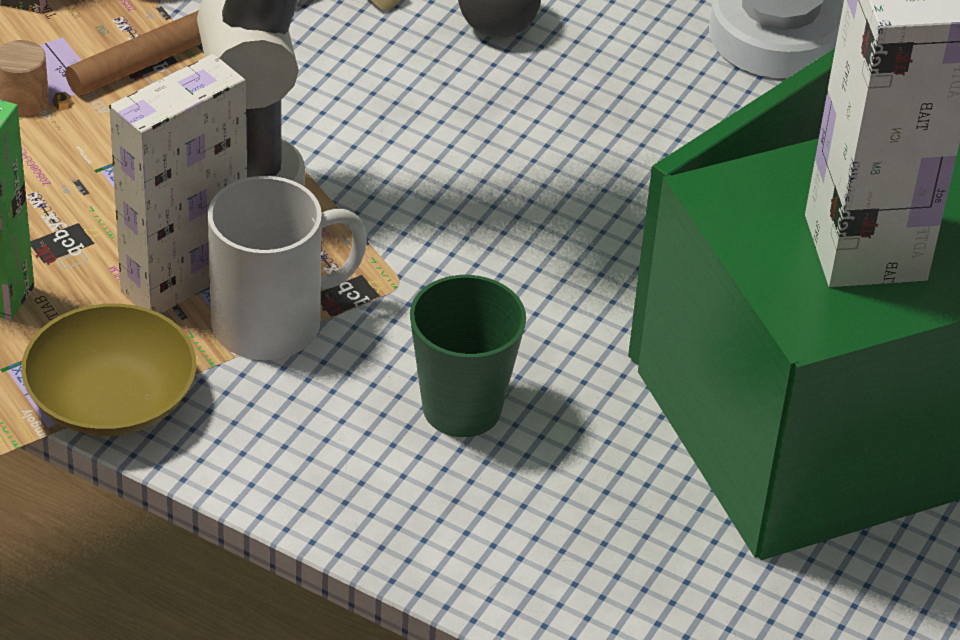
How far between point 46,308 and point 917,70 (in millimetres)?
676

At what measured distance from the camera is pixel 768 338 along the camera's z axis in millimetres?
1704

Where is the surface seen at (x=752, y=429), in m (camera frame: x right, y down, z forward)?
(0.177, 0.071, 1.764)

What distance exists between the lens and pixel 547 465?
186.4cm

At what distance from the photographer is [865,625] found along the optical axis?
1778 millimetres

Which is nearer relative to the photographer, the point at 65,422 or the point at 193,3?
the point at 65,422

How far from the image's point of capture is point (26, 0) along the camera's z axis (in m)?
2.173

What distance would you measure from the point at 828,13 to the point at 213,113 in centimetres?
56.9

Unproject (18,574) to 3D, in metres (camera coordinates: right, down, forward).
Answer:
(-0.478, 0.263, 2.811)

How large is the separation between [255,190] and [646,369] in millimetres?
302

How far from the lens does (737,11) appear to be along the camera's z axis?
217.1 centimetres

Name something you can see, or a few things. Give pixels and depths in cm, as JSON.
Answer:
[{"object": "nut", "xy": [62, 100], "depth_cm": 210.6}, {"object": "mug", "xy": [275, 283], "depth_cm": 186.8}]

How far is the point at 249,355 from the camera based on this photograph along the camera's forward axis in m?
1.919

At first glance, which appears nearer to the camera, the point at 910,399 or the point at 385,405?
the point at 910,399

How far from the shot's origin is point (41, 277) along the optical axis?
196.8cm

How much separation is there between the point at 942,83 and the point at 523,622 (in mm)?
443

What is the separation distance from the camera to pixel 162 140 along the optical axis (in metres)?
1.838

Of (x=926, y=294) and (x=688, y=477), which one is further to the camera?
(x=688, y=477)
